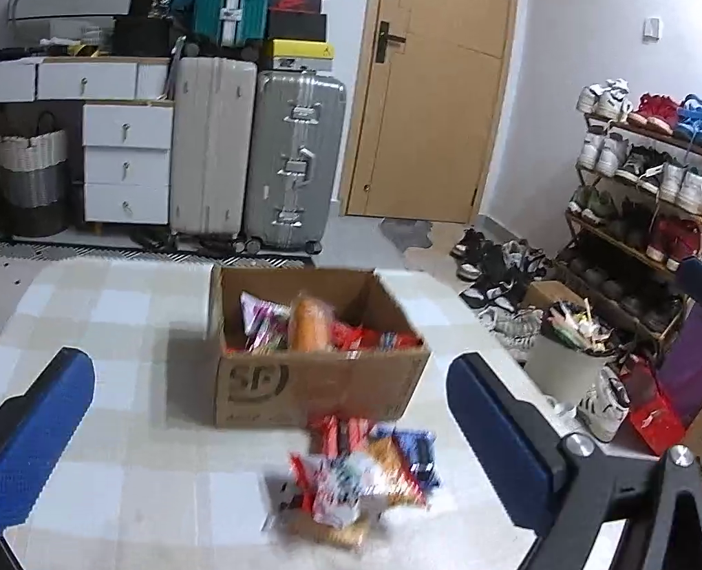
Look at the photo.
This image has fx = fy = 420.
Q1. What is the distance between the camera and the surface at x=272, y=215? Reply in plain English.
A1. Approximately 2.00 m.

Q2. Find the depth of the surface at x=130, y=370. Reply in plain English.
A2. Roughly 0.54 m from the viewpoint.

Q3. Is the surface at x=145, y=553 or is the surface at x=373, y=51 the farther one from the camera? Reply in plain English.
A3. Looks like the surface at x=373, y=51.

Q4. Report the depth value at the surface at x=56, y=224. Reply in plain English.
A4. Looks like 1.80 m.

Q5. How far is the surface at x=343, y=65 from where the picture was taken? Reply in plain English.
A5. It's roughly 2.26 m from the lens.

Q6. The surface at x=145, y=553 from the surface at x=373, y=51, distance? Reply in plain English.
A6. approx 2.68 m

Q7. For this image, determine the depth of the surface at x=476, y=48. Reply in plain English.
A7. Approximately 2.54 m.

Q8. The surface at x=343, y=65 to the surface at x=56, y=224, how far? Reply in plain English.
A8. 1.88 m

